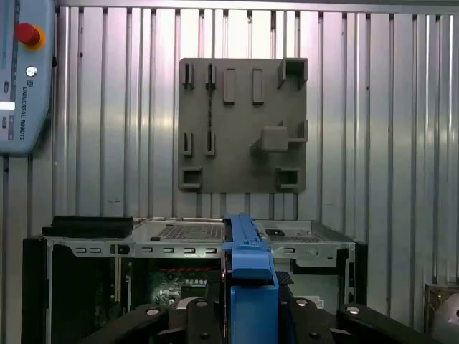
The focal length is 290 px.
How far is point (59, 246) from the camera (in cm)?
30.5
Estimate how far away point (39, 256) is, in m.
0.29
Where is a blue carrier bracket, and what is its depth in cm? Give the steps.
Location: (255, 299)
Edge pixels: (232, 280), (276, 277)
Apparent span = sqrt((276 - 232)^2 + (280 - 277)^2) = 44 px
Physical span ≈ 2.1 cm
Depth = focal length * physical span / apparent span = 290 * 2.1 / 44 = 13.8 cm
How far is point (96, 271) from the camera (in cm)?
44.6
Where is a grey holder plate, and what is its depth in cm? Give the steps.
Location: (242, 122)
Edge pixels: (243, 59), (243, 192)
Apparent span = 192 - 59 = 133 px
Physical span ≈ 21.6 cm
Depth = focal length * physical span / apparent span = 290 * 21.6 / 133 = 47.1 cm
